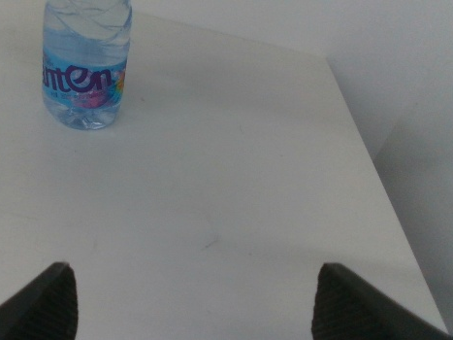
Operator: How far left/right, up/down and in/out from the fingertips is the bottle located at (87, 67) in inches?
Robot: 3.0 inches left, then 1.2 inches up, then 9.6 inches forward
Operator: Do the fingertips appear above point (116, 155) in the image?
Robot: no
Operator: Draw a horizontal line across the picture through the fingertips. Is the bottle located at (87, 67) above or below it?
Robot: above
